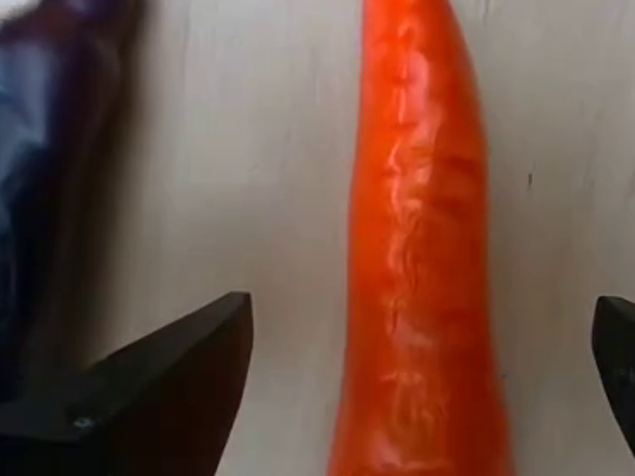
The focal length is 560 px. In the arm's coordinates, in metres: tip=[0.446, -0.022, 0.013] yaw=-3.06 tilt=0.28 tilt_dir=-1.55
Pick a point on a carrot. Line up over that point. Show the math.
Carrot: at (418, 458)
Where the gripper would land: (408, 319)
Gap right in the picture ≈ 0.000 m
Gap up in the picture ≈ -0.019 m
Picture right, in the arm's axes = (cos(yaw), sin(yaw)) = (cos(-3.06), sin(-3.06)) = (-0.997, -0.082)
Picture up, in the arm's axes = (-sin(yaw), cos(yaw)) = (0.082, -0.997)
Move = gap right × picture right + gap up × picture up = 0.000 × (-0.997, -0.082) + (-0.019) × (0.082, -0.997) = (-0.002, 0.019) m
New position = tip + move = (0.446, -0.022) + (-0.002, 0.019) = (0.444, -0.003) m
Distance to move = √((-0.002)² + 0.019²) = 0.019 m
Already lined up (within 0.02 m)? 0.019 < 0.02, so yes
